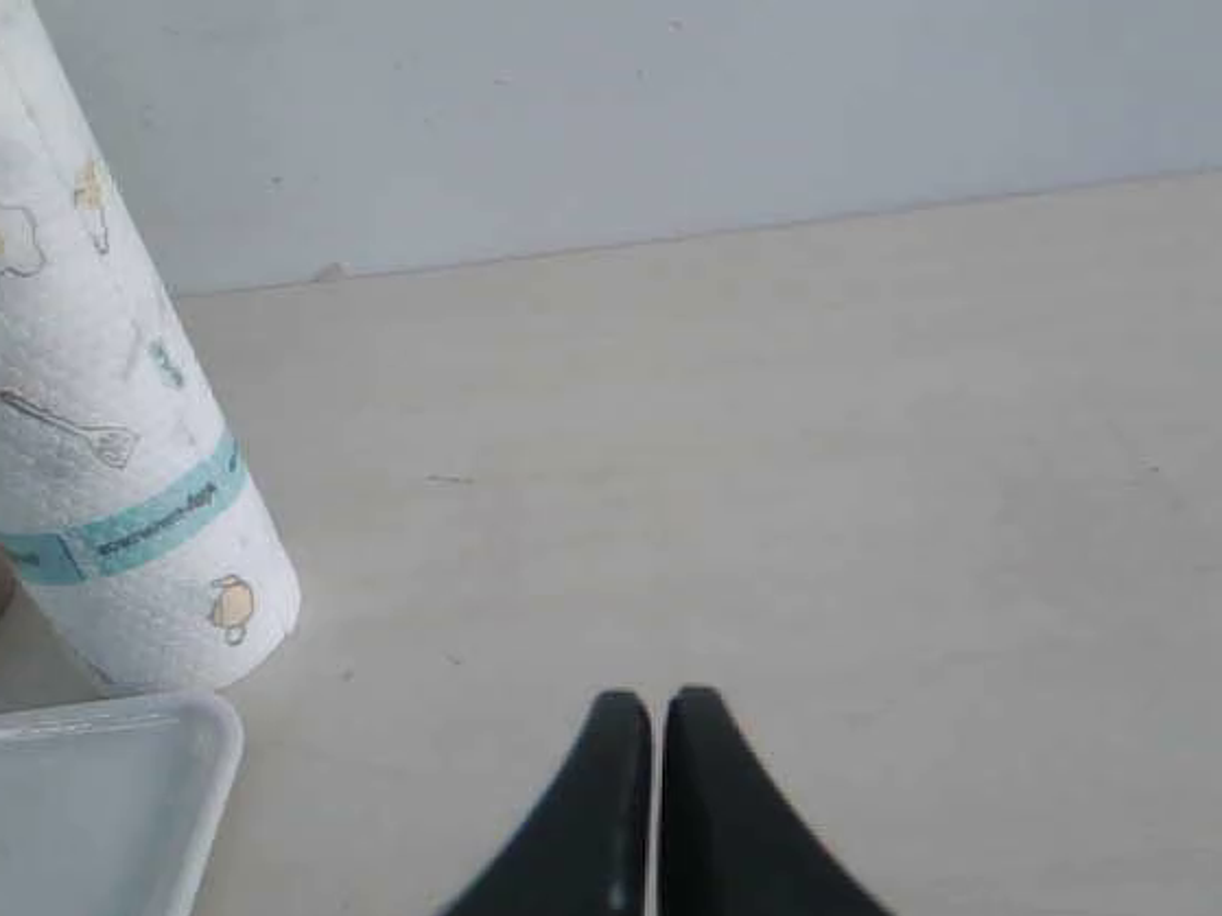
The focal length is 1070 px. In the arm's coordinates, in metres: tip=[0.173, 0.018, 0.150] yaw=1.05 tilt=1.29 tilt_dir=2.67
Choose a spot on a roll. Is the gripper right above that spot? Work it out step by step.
Roll: pixel (101, 416)
Where the gripper would land: below the picture
Gap right in the picture ≈ -0.180 m
Gap up in the picture ≈ 0.200 m
Picture right, in the arm's axes = (cos(yaw), sin(yaw)) = (cos(1.05), sin(1.05)) = (0.498, 0.867)
Picture up, in the arm's axes = (-sin(yaw), cos(yaw)) = (-0.867, 0.498)
Move = gap right × picture right + gap up × picture up = -0.180 × (0.498, 0.867) + 0.200 × (-0.867, 0.498) = (-0.263, -0.056) m
Goal = tip + move = (0.173, 0.018) + (-0.263, -0.056) = (-0.090, -0.038) m
Distance to move = √((-0.263)² + (-0.056)²) = 0.269 m
Lined up (within 0.02 m)? 0.269 ≥ 0.02, so no
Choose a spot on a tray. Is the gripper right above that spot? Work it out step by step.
Tray: pixel (92, 866)
Where the gripper would land: below the picture
Gap right in the picture ≈ -0.205 m
Gap up in the picture ≈ 0.122 m
Picture right, in the arm's axes = (cos(yaw), sin(yaw)) = (cos(1.05), sin(1.05)) = (0.498, 0.867)
Picture up, in the arm's axes = (-sin(yaw), cos(yaw)) = (-0.867, 0.498)
Move = gap right × picture right + gap up × picture up = -0.205 × (0.498, 0.867) + 0.122 × (-0.867, 0.498) = (-0.208, -0.117) m
Goal = tip + move = (0.173, 0.018) + (-0.208, -0.117) = (-0.035, -0.099) m
Distance to move = √((-0.208)² + (-0.117)²) = 0.239 m
Lined up (within 0.02 m)? 0.239 ≥ 0.02, so no
